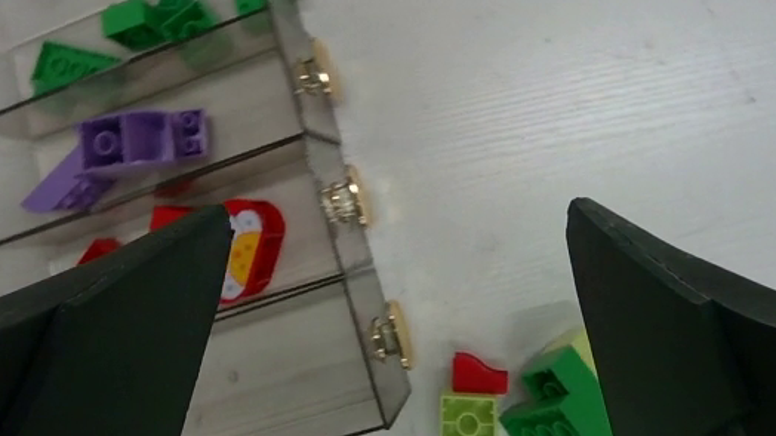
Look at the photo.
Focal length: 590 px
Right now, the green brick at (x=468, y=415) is 23.3 centimeters from the gripper tips.
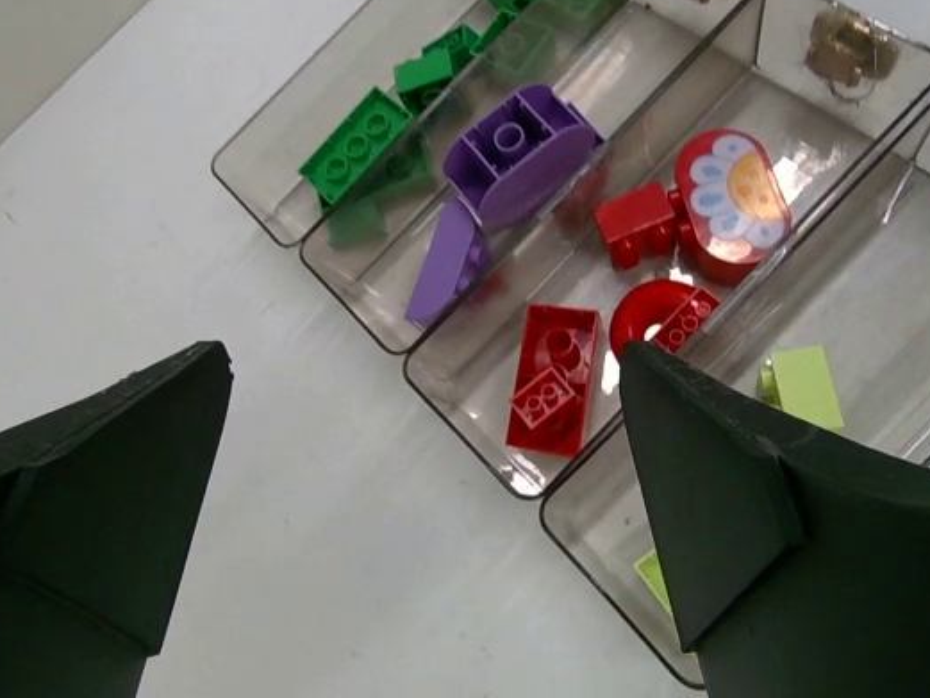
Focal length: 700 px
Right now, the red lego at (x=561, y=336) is 17.2 centimeters from the gripper tips.
